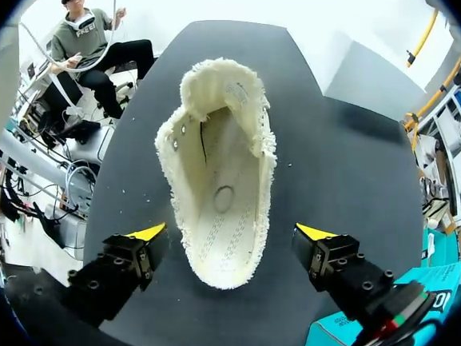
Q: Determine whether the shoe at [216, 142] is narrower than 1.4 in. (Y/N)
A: N.
